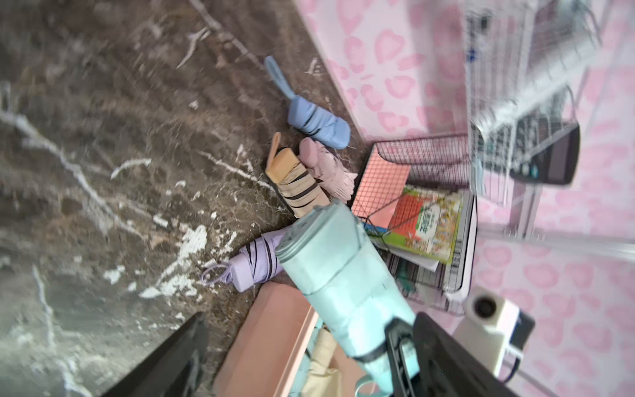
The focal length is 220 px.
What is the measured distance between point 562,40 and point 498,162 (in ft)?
0.532

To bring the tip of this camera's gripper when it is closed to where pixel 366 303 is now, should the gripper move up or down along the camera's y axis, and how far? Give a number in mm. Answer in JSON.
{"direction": "down", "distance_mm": 20}

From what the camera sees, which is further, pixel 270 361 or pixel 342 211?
pixel 270 361

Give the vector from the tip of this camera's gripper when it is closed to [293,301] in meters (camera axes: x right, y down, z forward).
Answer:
(-0.025, 0.093, 0.233)

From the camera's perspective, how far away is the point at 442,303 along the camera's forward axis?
71.5 cm

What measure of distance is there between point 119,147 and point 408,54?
50.2 centimetres

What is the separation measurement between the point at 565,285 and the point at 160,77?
102.6 cm

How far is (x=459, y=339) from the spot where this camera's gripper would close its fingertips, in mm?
195

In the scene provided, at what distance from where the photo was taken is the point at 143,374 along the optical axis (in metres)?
0.062

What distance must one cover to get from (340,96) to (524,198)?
0.566m

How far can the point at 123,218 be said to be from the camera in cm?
25.5

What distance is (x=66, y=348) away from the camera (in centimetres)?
22.7

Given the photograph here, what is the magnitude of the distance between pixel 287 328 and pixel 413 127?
1.720ft

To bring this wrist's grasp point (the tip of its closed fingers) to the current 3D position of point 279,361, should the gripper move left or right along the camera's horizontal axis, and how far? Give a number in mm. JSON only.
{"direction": "left", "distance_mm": 38}

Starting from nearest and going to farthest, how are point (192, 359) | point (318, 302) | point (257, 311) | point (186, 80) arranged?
point (192, 359) → point (318, 302) → point (186, 80) → point (257, 311)

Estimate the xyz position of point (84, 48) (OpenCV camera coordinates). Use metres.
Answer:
(-0.231, -0.143, 0.226)

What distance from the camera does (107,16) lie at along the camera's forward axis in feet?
0.777

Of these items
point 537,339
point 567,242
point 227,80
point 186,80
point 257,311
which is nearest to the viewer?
point 186,80

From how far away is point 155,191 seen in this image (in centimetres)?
27.6

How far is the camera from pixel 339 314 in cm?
15.6

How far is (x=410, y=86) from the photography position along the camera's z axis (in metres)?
0.492

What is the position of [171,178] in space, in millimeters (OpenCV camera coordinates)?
(-179, -24, 288)

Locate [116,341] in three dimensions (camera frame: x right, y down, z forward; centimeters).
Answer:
(-22.4, 15.6, 25.6)

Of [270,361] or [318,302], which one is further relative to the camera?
[270,361]

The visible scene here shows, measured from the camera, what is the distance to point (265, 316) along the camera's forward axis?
0.343 m

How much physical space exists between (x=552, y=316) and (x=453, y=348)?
84.9 cm

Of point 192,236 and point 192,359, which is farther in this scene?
point 192,236
